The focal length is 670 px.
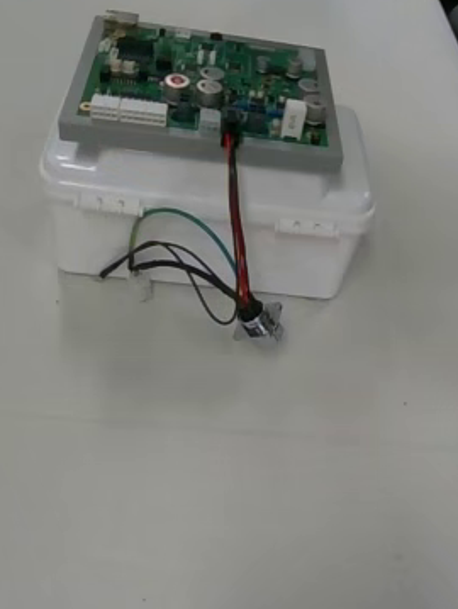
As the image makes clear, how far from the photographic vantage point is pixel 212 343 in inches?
21.04

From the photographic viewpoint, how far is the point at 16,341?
51.4 cm

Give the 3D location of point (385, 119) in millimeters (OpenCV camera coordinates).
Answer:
(192, -226, 807)

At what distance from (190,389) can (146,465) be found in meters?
0.071

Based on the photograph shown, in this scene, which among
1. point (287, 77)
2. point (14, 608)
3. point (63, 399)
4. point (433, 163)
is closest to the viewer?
point (14, 608)

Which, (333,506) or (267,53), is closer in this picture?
(333,506)

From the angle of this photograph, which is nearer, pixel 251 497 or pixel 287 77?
pixel 251 497

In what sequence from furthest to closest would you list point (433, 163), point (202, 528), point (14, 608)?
1. point (433, 163)
2. point (202, 528)
3. point (14, 608)

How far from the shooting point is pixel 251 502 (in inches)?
17.50

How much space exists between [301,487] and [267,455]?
0.110 feet

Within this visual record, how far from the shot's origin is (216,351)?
0.529 m

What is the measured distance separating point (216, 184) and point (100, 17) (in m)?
0.197

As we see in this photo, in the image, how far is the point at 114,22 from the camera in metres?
0.557

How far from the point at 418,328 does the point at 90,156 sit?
30.5 cm

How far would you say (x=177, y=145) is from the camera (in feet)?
1.520

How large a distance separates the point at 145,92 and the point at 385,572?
1.236 ft

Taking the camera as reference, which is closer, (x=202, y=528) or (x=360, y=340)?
(x=202, y=528)

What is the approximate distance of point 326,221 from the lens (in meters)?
0.491

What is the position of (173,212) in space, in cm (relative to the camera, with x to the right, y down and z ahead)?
(-3.9, -6.6, 49.0)

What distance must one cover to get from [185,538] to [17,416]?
14.6 cm

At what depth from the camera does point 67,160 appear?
0.485 meters

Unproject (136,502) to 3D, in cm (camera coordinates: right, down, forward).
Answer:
(-6.0, 13.0, 43.5)

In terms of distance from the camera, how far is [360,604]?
40.4cm
